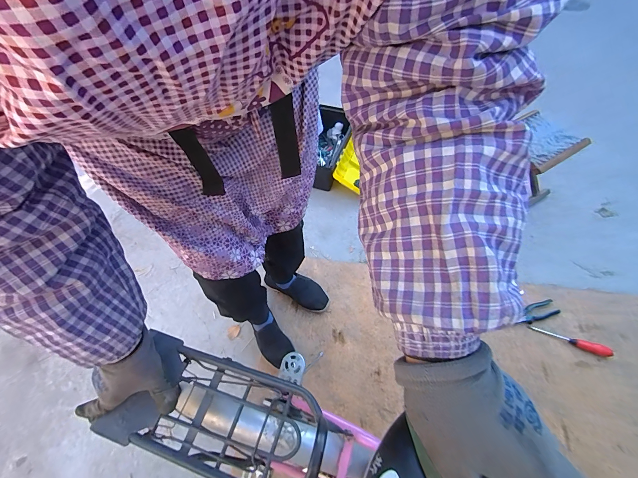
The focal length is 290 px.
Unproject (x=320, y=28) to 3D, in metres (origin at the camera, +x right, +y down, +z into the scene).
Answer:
(0.001, -0.144, 0.201)

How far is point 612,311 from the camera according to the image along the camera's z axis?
1012 mm

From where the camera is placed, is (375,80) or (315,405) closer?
(375,80)

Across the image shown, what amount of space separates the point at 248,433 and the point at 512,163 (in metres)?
0.516

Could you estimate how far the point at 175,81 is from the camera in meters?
0.155

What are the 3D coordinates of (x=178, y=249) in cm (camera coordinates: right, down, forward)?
(-26.4, 1.9, 55.4)

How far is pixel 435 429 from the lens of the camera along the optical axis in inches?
7.54

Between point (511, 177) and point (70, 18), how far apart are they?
0.801 ft

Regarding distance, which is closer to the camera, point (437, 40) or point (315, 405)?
point (437, 40)

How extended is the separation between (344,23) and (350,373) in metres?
0.908

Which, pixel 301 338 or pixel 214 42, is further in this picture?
pixel 301 338

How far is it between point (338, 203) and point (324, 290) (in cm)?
43.3

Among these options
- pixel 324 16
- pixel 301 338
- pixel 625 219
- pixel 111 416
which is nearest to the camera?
pixel 324 16

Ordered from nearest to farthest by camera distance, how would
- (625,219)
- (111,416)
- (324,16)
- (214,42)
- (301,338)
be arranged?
(214,42), (324,16), (111,416), (301,338), (625,219)

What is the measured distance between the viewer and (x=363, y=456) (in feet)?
1.714

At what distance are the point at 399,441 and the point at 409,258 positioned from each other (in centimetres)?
13.9

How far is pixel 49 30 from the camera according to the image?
0.325 feet

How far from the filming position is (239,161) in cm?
54.0

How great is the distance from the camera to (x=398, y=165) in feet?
0.684

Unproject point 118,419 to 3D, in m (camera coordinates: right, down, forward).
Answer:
(-0.294, 0.264, 0.431)

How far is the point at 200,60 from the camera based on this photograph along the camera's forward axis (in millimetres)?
149

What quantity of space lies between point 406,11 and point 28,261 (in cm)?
35.2

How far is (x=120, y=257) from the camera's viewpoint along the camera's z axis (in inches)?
13.74
